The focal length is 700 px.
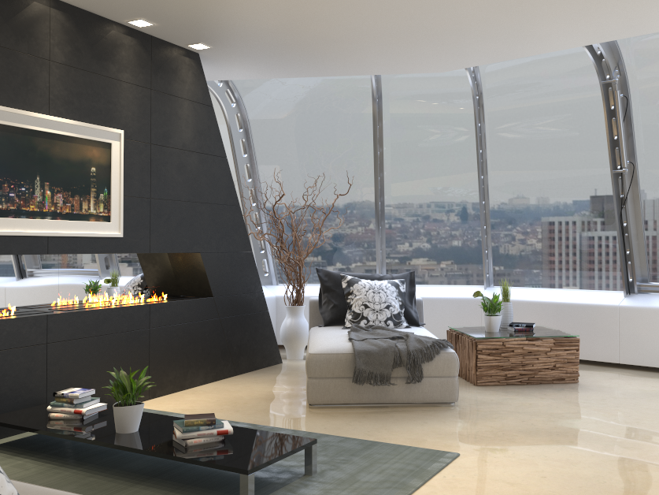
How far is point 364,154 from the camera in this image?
321 inches

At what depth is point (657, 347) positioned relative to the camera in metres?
6.60

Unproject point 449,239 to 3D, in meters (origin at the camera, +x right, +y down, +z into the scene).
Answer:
(1.44, -0.10, 8.29)

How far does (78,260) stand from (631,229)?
5.14m

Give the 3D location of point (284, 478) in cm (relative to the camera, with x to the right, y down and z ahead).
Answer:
(-23, 120, 367)

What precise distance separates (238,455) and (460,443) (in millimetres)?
1527

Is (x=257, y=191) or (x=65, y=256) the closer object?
(x=65, y=256)

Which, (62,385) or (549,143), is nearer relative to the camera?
(62,385)

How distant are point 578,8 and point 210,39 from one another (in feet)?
9.41

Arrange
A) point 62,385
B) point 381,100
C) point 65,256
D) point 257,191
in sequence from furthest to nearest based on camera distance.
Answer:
point 257,191, point 381,100, point 65,256, point 62,385

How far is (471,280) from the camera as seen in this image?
8403mm

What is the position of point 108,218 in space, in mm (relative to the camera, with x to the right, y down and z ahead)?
(-1630, -213, 5212)

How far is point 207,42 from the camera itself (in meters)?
5.78

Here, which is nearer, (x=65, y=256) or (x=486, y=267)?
(x=65, y=256)

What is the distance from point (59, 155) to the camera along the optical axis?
15.8ft

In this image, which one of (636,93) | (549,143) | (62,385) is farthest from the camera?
(549,143)

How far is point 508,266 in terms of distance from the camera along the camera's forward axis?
26.7 ft

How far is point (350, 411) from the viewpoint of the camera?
518 centimetres

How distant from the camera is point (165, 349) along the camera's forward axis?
5770mm

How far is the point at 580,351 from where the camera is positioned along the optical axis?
7.10 meters

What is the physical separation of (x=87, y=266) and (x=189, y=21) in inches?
80.2

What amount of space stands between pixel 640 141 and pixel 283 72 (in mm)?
3585

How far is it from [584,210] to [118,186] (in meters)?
4.76
